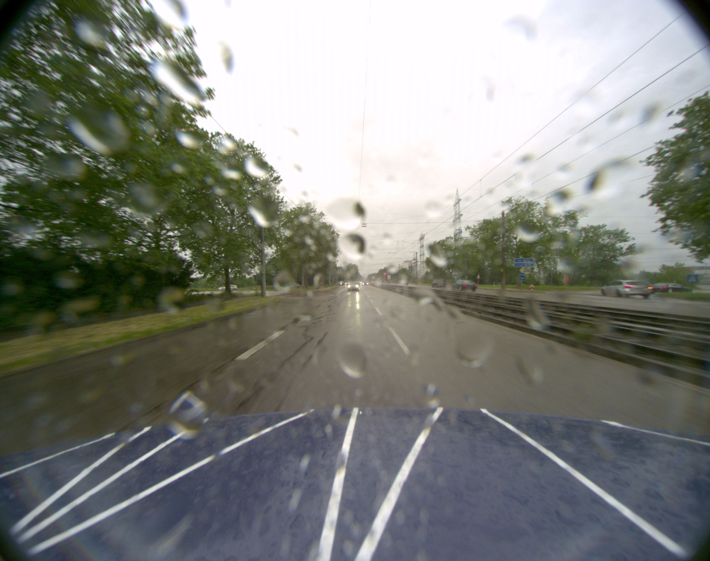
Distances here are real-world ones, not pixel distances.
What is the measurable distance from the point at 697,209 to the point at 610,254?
48.4 meters

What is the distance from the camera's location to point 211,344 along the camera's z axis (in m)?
7.09

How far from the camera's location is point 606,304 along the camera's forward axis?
48.8 ft

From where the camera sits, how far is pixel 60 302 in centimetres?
1219

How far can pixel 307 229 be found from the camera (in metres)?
45.6

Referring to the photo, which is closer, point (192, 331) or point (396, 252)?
point (192, 331)

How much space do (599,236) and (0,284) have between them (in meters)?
86.9

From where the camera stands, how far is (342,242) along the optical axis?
65719 millimetres

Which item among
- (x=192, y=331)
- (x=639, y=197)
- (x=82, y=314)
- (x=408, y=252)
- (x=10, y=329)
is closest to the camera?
(x=192, y=331)

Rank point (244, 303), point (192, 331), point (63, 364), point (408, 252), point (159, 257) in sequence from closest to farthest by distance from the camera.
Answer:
point (63, 364) → point (192, 331) → point (159, 257) → point (244, 303) → point (408, 252)

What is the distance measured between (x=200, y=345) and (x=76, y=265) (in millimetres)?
13619

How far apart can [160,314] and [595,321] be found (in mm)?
20859

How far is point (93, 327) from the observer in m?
10.1

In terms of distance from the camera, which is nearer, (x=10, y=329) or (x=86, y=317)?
(x=10, y=329)

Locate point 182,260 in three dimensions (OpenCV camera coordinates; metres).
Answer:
(-18.61, -2.43, 26.65)

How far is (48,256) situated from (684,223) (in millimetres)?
38092

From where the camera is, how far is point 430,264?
252 ft

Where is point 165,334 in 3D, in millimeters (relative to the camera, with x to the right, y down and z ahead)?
(-6333, 1709, 8262)

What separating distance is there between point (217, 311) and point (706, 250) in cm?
3698

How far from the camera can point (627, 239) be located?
5444 centimetres

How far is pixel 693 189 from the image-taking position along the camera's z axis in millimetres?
17627

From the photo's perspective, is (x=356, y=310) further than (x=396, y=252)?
No

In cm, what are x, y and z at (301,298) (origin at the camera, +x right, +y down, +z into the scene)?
(-585, 158, 2652)
